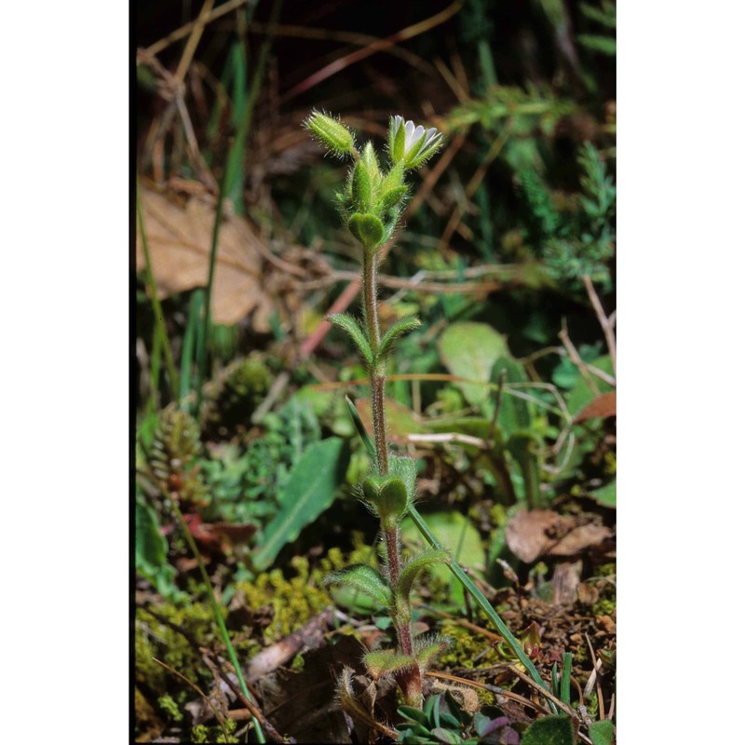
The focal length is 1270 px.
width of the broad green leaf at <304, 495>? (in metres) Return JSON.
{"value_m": 0.009}
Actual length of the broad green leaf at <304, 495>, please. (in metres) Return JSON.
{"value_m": 0.029}
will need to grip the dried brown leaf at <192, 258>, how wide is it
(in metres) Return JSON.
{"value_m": 0.025}
